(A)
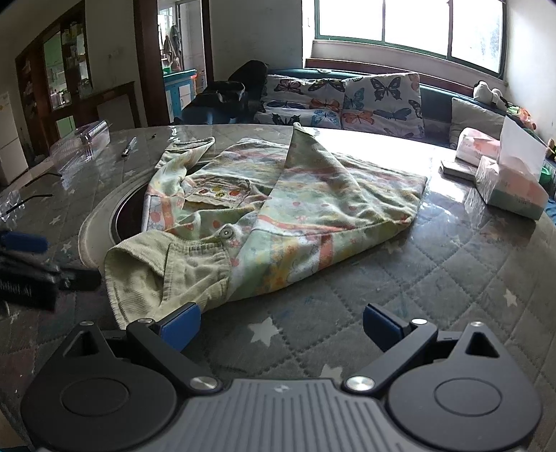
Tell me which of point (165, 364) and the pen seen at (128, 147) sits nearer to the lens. point (165, 364)
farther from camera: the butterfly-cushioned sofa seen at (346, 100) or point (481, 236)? the butterfly-cushioned sofa seen at (346, 100)
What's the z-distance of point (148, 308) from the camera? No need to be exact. 18 centimetres
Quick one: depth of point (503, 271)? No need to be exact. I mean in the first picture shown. 22 centimetres
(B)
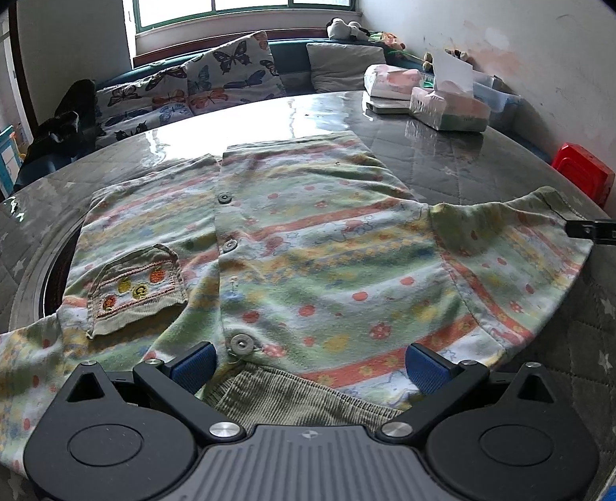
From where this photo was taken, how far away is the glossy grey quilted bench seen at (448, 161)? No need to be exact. 33 centimetres
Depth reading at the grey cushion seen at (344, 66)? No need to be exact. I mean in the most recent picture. 173 centimetres
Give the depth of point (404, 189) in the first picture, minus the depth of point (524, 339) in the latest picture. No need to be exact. 20 centimetres
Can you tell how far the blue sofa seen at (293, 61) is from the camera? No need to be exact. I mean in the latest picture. 170 centimetres
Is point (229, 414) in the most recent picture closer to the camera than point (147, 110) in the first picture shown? yes
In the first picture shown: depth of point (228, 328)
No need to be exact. 19 centimetres
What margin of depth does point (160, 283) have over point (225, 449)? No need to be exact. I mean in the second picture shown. 14 centimetres
